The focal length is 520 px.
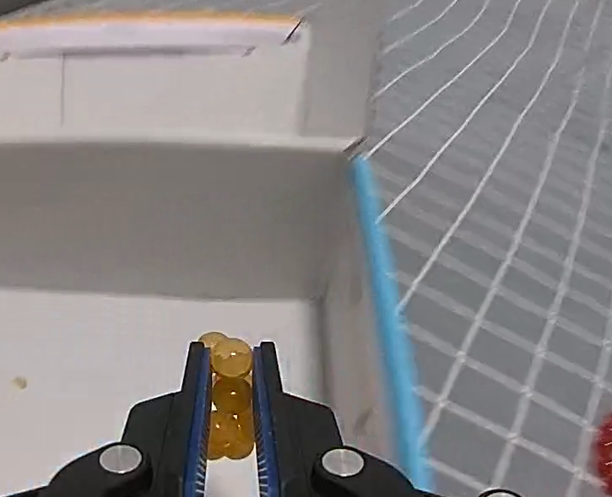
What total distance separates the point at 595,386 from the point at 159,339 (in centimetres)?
28.5

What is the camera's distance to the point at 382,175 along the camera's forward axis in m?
0.437

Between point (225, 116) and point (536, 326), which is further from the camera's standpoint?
point (225, 116)

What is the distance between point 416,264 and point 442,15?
571 mm

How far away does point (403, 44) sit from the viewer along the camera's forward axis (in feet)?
2.183

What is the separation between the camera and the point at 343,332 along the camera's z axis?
0.250 m

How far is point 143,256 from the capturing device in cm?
28.1

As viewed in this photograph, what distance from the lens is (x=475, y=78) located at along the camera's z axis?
0.620 m

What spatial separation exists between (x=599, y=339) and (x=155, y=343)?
1.010 ft

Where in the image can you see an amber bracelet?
(230, 392)

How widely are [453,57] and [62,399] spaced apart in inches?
24.61

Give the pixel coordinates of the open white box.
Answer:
(72, 224)

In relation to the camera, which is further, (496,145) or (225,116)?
(496,145)

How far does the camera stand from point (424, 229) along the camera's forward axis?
15.48 inches

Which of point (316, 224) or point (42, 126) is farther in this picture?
point (42, 126)

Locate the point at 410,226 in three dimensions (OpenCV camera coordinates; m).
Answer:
(0.080, -0.016, 0.392)

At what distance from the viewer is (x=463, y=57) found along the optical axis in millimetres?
663

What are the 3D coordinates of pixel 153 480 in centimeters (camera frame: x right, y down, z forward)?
(-2.2, 3.6, 7.1)

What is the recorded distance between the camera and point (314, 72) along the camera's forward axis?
41.6cm
